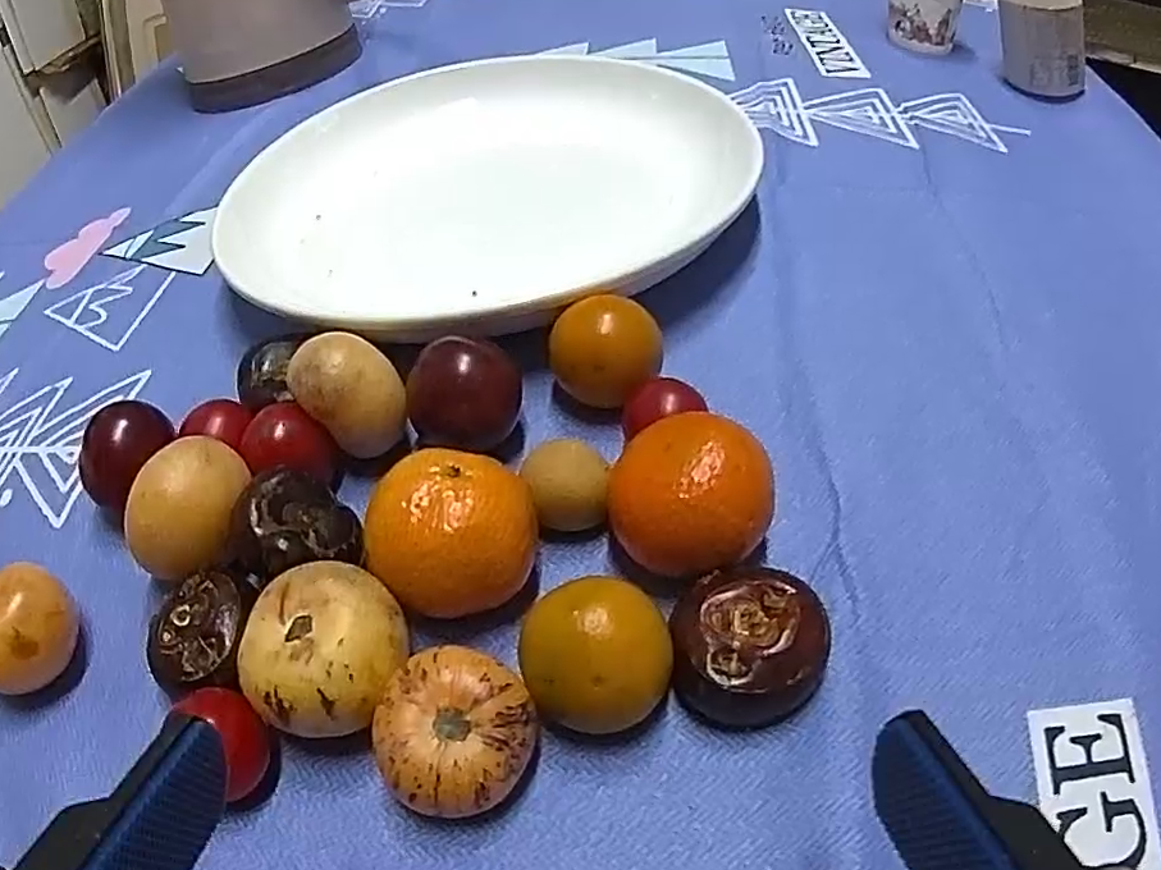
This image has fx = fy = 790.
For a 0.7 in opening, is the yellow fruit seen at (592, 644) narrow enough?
nope
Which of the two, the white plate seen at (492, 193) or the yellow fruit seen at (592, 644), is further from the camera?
white plate
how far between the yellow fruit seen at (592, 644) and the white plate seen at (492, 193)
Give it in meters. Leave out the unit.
0.26
